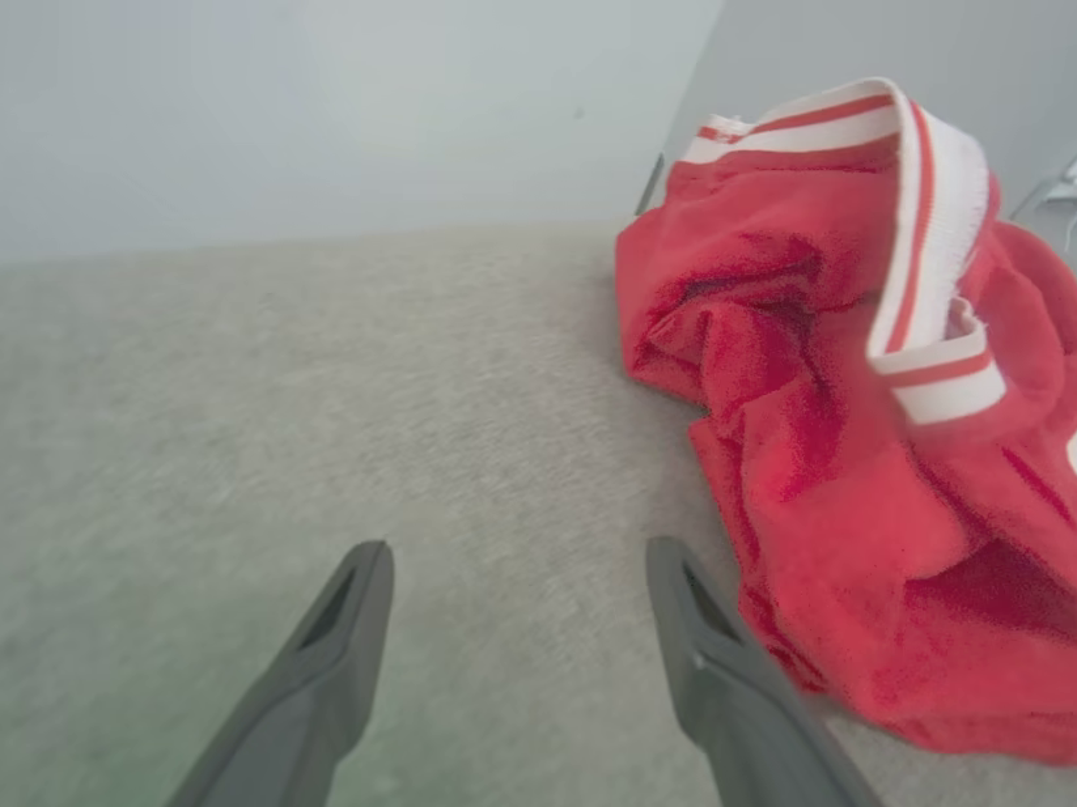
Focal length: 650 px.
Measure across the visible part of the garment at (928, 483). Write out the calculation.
True size: about 21.1 cm
Edges: (756, 123), (1062, 764)
Apparent size = sqrt((1062 - 756)^2 + (764 - 123)^2) = 710 px
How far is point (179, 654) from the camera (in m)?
0.144
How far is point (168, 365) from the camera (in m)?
0.201
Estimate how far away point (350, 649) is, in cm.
8.4
